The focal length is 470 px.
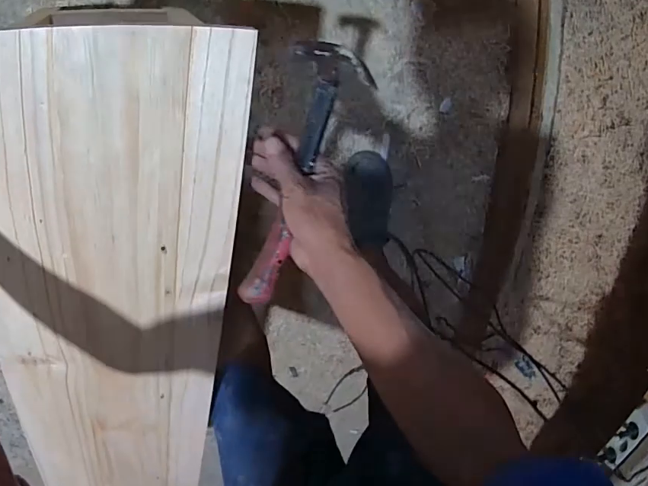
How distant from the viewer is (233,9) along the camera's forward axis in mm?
777

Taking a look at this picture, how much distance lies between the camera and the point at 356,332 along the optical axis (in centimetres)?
42.7

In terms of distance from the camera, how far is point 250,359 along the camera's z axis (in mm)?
765

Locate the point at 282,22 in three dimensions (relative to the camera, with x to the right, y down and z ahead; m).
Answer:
(-0.059, -0.412, 0.811)

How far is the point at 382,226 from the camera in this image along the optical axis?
42.47 inches

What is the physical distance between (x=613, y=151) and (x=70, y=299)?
1.227m

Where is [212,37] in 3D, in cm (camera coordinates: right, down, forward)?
(-9.2, -18.5, 38.4)

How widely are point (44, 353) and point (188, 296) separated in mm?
207

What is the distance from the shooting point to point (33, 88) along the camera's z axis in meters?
0.342

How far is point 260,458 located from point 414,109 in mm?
798

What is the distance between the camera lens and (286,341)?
1322mm

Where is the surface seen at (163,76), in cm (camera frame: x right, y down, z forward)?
(-13.8, -15.2, 38.4)

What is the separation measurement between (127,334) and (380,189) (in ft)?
2.183

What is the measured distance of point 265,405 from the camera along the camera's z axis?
0.666m

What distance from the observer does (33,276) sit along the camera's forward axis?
442 mm

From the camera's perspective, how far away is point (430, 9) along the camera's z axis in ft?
3.030
